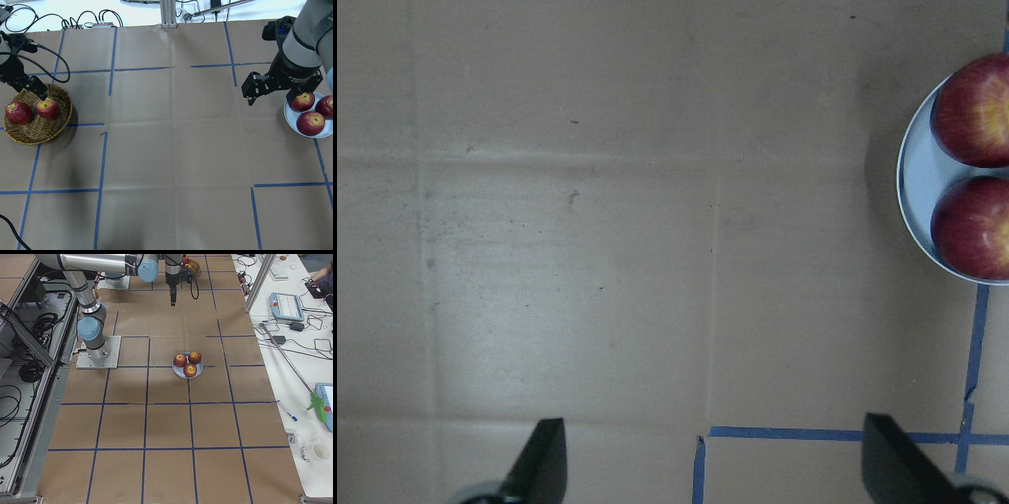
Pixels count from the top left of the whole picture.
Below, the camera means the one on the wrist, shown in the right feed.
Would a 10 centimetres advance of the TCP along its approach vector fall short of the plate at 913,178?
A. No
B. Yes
B. Yes

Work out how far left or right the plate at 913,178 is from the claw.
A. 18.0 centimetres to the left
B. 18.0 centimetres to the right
B. 18.0 centimetres to the right

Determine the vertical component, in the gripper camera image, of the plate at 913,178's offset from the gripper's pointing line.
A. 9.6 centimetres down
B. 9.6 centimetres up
B. 9.6 centimetres up

